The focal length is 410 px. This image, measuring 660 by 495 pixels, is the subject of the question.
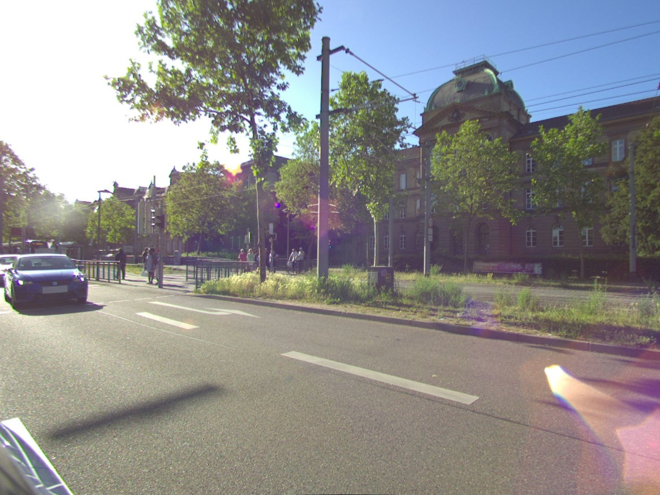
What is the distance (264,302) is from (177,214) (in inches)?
1984

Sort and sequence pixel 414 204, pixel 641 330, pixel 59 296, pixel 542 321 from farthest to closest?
1. pixel 414 204
2. pixel 59 296
3. pixel 542 321
4. pixel 641 330

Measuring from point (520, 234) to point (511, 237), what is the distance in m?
1.13

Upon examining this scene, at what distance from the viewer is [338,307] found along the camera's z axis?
9.82 meters

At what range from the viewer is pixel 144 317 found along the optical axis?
9.77 m

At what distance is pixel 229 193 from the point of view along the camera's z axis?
174 feet

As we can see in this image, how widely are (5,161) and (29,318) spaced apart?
44.2 m

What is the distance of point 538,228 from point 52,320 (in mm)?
51753

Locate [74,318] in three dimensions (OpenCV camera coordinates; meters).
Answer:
(-5.82, 1.57, 9.64)

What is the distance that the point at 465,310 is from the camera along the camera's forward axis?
8.86m

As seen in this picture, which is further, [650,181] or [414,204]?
[414,204]

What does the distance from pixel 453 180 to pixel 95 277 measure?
77.7 ft

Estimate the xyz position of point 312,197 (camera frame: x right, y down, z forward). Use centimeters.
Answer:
(-170, -487, 4113)

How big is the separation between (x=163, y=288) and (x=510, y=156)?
79.7 feet

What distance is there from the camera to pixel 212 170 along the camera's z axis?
59.1 m

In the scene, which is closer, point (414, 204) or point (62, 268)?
point (62, 268)

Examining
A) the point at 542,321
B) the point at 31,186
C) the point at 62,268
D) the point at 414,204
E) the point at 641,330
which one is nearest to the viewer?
the point at 641,330

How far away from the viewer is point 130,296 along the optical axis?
14.1 meters

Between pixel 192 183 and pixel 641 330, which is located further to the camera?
pixel 192 183

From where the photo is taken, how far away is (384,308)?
9.77 m

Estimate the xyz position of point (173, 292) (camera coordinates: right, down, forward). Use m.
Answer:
(-5.54, 1.56, 14.89)

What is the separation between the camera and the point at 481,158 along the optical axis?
92.6 ft

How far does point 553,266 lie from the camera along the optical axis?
26.8 meters
